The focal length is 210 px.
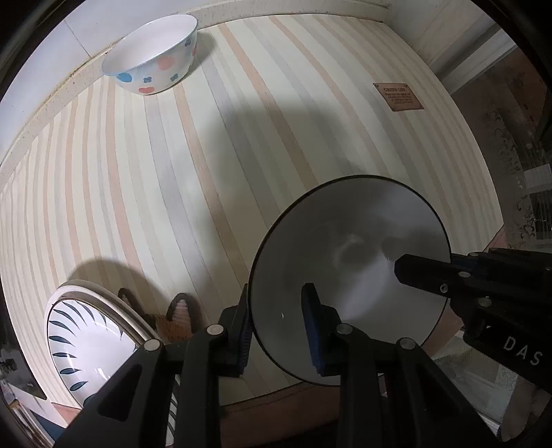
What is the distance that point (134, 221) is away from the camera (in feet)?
0.522

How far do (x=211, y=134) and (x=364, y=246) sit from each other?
160mm

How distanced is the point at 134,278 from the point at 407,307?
0.707ft

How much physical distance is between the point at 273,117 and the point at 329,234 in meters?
0.129

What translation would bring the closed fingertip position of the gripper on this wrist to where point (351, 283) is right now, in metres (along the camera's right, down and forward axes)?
(0.049, 0.000, 0.009)

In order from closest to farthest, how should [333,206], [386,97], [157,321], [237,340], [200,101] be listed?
[237,340] → [333,206] → [157,321] → [200,101] → [386,97]

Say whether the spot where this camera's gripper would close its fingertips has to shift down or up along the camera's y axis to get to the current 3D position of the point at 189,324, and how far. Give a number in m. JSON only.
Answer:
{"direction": "down", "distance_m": 0.041}

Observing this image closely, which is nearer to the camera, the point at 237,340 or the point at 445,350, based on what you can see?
the point at 237,340

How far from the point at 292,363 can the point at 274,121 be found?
0.642ft

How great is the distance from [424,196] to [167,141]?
0.274m

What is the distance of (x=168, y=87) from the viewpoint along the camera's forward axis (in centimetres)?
17.0

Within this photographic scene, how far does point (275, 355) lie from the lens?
0.100m

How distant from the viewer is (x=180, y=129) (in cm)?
17.1

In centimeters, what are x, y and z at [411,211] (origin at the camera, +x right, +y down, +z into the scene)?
(7.2, -1.2, 10.1)

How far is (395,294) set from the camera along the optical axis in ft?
0.403

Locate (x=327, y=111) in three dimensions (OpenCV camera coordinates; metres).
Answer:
(0.048, -0.125, 0.190)

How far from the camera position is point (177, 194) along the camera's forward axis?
0.545ft

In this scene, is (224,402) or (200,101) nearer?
(224,402)

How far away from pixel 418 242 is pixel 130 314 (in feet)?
0.666

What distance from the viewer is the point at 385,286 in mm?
129

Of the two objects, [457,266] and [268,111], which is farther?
[268,111]

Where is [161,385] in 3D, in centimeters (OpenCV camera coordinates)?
(-4.0, 5.1, 4.9)

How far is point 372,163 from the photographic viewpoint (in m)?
0.189

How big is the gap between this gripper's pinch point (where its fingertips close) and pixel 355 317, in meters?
0.061

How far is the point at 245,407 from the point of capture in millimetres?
154

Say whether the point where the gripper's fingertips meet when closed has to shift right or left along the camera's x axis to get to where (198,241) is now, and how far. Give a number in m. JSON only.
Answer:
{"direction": "left", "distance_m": 0.066}

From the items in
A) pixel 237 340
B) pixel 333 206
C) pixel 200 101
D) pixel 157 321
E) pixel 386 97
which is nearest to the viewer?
pixel 237 340
